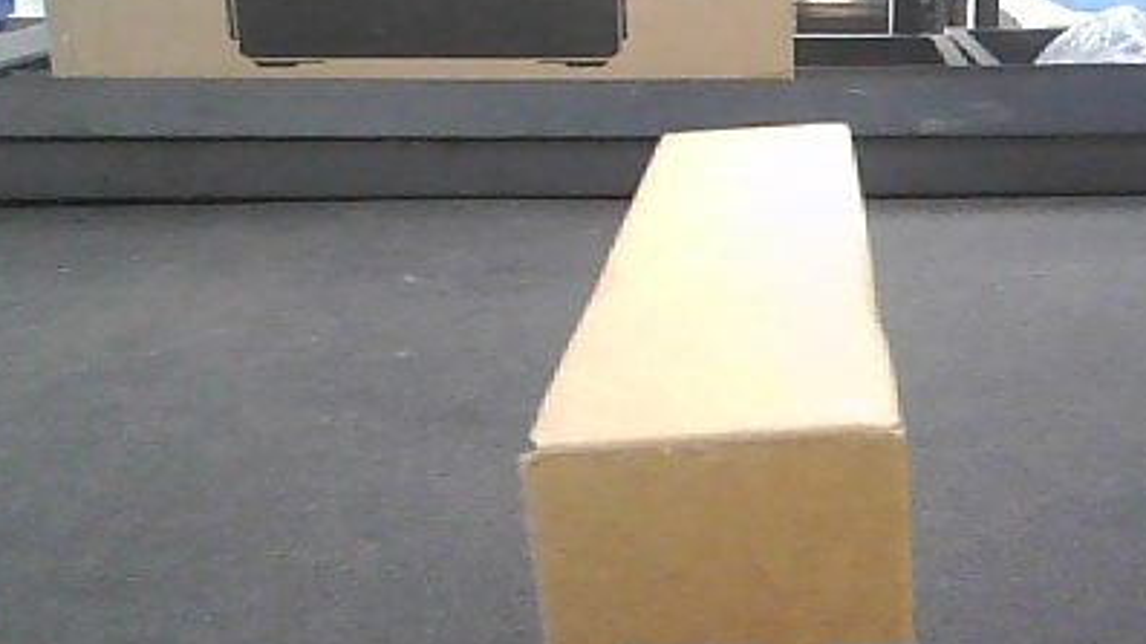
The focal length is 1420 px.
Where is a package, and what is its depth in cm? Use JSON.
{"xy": [717, 402], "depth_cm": 20.9}
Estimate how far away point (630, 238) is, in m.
0.298
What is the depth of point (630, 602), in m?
0.208
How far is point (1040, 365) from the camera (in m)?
0.645
